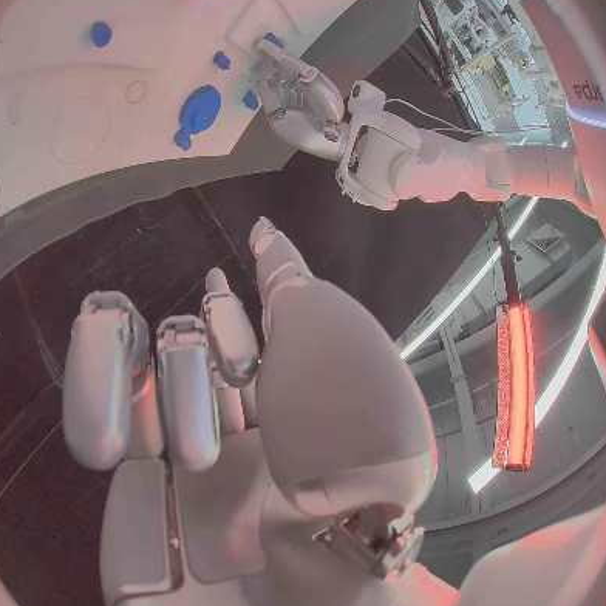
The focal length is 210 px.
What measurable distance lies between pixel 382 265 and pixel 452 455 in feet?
8.283

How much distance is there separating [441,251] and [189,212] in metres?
1.416

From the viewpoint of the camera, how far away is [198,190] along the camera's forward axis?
0.779 meters

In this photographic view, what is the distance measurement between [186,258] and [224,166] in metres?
0.456

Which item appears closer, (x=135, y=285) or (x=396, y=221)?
(x=135, y=285)

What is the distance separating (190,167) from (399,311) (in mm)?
1268

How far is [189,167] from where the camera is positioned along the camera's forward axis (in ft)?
1.023

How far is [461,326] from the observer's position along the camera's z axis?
2.915 m

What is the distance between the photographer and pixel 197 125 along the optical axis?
215mm

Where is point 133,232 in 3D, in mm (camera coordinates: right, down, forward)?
(-609, -209, 580)

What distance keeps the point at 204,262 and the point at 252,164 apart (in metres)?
0.424

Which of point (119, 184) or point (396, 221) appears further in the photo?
point (396, 221)

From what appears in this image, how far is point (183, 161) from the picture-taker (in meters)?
0.282

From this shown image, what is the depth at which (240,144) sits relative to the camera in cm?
39.2

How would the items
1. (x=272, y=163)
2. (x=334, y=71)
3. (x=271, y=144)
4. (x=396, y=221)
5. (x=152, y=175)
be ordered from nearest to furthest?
(x=152, y=175) < (x=334, y=71) < (x=271, y=144) < (x=272, y=163) < (x=396, y=221)

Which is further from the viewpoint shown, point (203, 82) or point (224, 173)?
point (224, 173)

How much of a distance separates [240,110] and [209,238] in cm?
61.4

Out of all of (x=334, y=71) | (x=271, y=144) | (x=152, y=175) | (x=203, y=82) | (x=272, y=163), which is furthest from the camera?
(x=272, y=163)

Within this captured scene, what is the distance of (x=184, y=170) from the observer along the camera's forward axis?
1.004 ft

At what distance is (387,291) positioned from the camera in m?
1.189

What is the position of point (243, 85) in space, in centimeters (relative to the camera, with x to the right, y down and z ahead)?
(-8.3, -26.6, 24.2)

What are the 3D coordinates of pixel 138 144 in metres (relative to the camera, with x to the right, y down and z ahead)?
(-0.195, -0.157, 0.173)

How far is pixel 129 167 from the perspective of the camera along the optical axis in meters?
0.187
